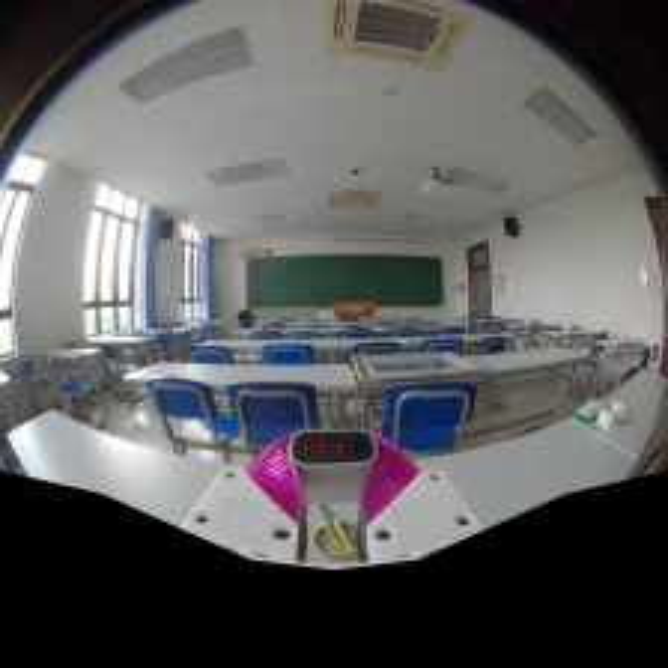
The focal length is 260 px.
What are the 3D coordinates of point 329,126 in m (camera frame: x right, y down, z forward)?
(-0.054, -2.257, 2.182)

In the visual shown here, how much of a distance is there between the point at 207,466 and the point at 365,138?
3.32 m

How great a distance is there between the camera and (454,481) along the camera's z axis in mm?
401

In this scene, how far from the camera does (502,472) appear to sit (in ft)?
1.28

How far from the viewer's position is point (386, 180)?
362.0cm

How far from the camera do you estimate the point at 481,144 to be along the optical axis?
6.932ft

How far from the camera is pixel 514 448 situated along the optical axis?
0.46 meters

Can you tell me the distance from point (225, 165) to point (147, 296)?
2665mm

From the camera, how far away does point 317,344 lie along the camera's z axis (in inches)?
83.93

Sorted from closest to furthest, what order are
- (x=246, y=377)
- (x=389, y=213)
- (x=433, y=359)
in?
1. (x=246, y=377)
2. (x=433, y=359)
3. (x=389, y=213)

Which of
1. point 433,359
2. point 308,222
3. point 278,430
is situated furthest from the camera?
point 308,222

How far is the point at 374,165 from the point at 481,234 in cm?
425.8

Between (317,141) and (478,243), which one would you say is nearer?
(317,141)

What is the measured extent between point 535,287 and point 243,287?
7.25 metres

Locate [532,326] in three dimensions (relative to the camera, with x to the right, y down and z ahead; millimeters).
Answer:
(3676, -120, 3805)

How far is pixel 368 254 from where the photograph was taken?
7.15 metres

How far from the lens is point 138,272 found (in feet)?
11.97

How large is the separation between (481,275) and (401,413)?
21.846ft

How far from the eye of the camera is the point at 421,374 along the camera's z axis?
1.14 metres

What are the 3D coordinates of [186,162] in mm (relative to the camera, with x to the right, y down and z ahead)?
(-1957, -2252, 2442)

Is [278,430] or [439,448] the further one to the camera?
[278,430]

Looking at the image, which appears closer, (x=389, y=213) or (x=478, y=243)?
(x=389, y=213)

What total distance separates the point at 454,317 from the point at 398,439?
7.48 meters
